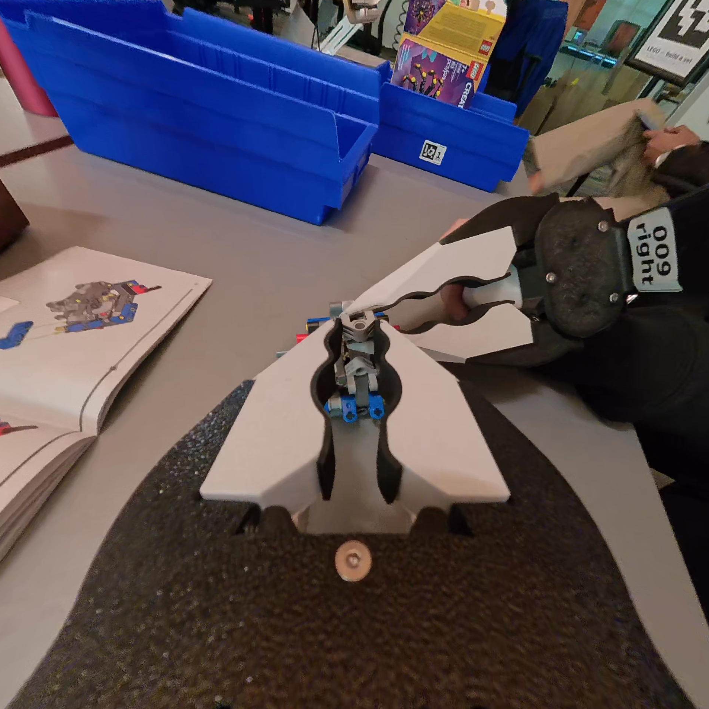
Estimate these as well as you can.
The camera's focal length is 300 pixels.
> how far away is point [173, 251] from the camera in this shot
approximately 9.9 inches
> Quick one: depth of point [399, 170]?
approximately 20.9 inches
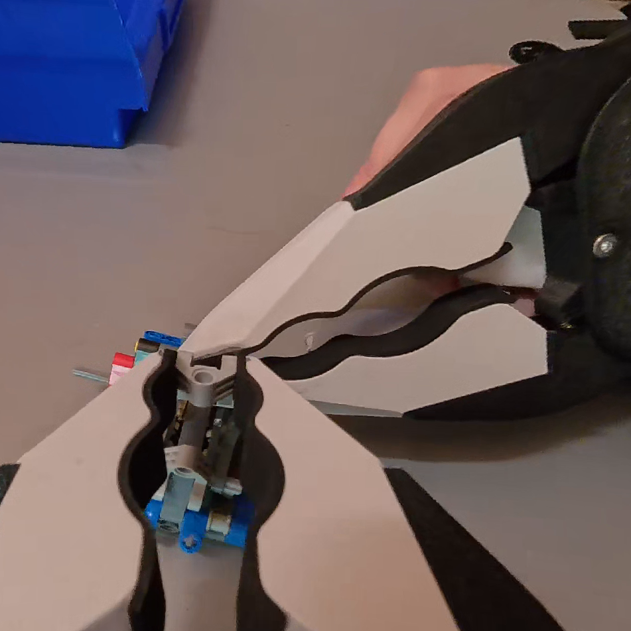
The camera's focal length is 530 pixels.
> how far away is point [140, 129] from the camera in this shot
approximately 13.1 inches
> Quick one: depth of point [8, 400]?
approximately 7.9 inches
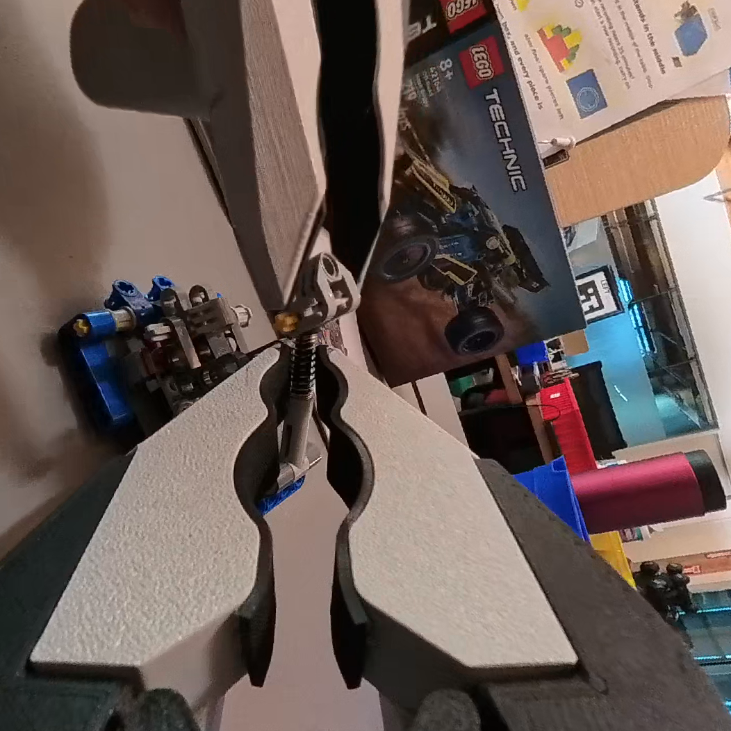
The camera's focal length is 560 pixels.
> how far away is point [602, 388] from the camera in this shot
approximately 107.1 inches
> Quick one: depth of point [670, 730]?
approximately 2.3 inches
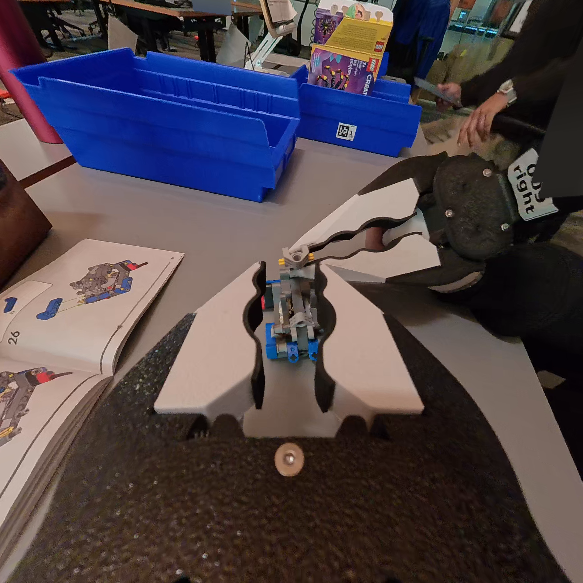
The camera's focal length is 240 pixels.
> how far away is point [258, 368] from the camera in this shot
approximately 2.9 inches
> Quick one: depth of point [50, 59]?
approximately 110.8 inches
